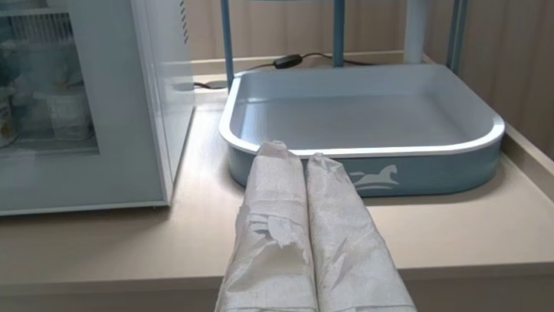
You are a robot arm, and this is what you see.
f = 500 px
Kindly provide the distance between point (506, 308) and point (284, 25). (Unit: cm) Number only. 71.9
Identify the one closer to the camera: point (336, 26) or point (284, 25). point (336, 26)
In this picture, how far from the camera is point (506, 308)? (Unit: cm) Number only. 48.8
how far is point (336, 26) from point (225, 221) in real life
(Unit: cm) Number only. 44.7
